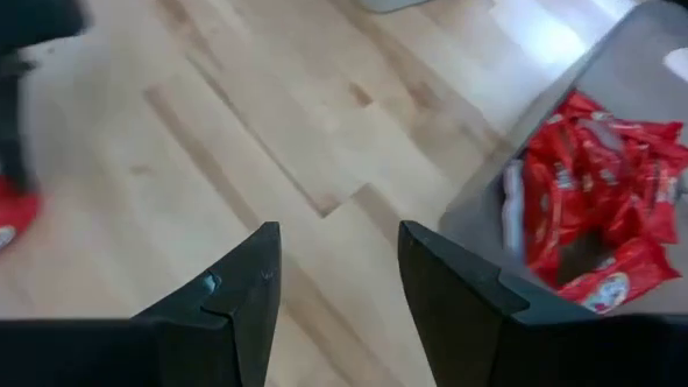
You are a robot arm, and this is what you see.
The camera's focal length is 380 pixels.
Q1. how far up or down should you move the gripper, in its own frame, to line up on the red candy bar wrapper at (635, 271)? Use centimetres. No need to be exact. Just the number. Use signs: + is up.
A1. -8

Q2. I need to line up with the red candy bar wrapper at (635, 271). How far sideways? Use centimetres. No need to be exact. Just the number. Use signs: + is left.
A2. -19

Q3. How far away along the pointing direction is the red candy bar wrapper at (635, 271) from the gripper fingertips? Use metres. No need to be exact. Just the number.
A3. 0.10

